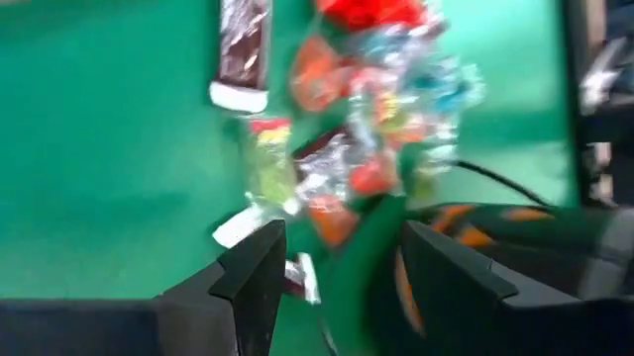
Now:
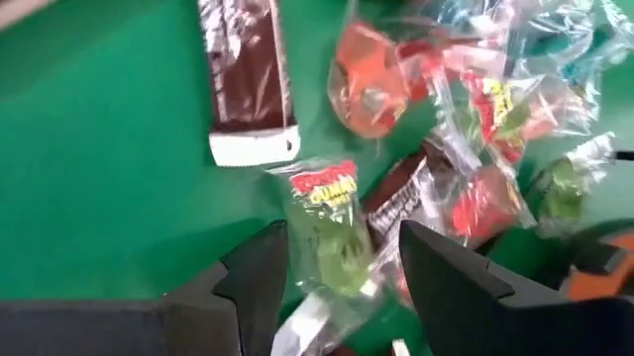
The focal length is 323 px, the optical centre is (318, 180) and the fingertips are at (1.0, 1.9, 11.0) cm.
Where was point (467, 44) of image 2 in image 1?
[379, 68]
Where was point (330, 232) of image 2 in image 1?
[269, 162]
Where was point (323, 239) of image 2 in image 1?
[264, 165]
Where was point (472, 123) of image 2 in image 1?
[374, 117]
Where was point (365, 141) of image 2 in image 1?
[305, 112]
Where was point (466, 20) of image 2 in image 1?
[381, 53]
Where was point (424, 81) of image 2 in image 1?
[350, 84]
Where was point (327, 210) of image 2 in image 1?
[269, 147]
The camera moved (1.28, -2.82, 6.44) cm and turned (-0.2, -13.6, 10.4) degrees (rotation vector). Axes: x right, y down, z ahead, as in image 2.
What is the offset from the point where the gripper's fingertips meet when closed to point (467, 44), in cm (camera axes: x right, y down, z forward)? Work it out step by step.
Same point in image 1: (379, 68)
Lens distortion: small, but the point shifts too little to triangulate reliably
Depth by eye ≈ 12.5 cm
Right of the camera = (x - centre x) * depth / focal length = (467 - 318) * 12.5 / 323 = 5.8 cm
Down from the camera = (y - centre y) * depth / focal length = (44 - 180) * 12.5 / 323 = -5.3 cm
Offset = (right, down, depth) - fingertips = (5.8, -5.3, 12.5) - (1.0, 1.9, 11.0) = (4.8, -7.2, 1.5) cm
Is that point where the fingertips would close? no
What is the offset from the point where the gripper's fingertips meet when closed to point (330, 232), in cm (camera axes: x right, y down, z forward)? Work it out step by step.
Same point in image 1: (269, 162)
Lens distortion: small
With the camera's turn undone = (269, 162) rotated by (0.2, 13.6, -10.4) degrees = (343, 163)
Disparity in y = 163 - 232 = -69 px
Pixels from centre = 163 - 180 = -17 px
Depth = (focal length * move down - pixels from centre * move ahead) / disparity = (323 * (-2.82) - (-17) * 6.44) / (-69) = (-910.86 - (-109.48)) / (-69) = -801.38 / (-69) = 11.6 cm
Right of the camera = (x - centre x) * depth / focal length = (330 - 318) * 11.6 / 323 = 0.4 cm
Down from the camera = (y - centre y) * depth / focal length = (232 - 180) * 11.6 / 323 = 1.9 cm
Offset = (right, down, depth) - fingertips = (0.4, 1.9, 11.6) - (1.0, 1.9, 11.0) = (-0.6, 0.0, 0.6) cm
Is that point where the fingertips would close? maybe
